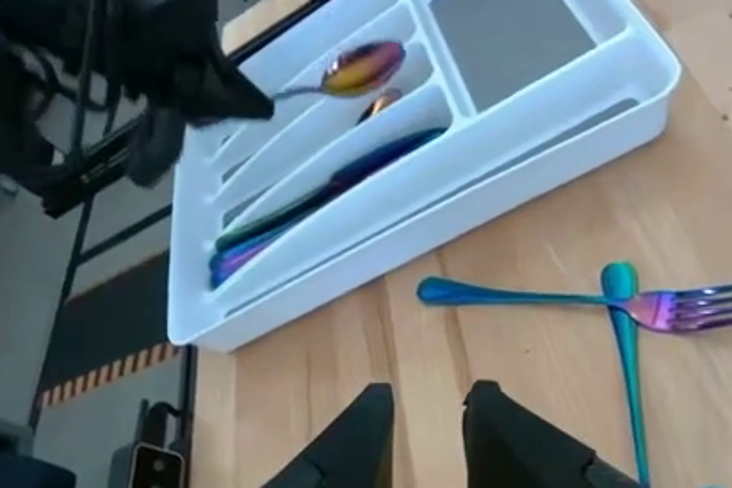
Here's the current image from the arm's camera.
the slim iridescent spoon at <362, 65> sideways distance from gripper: 20 millimetres to the left.
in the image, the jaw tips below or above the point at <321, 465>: Above.
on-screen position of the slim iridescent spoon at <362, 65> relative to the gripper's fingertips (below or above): Above.
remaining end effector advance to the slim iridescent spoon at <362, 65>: 416 millimetres.
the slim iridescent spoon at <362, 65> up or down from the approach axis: Up.
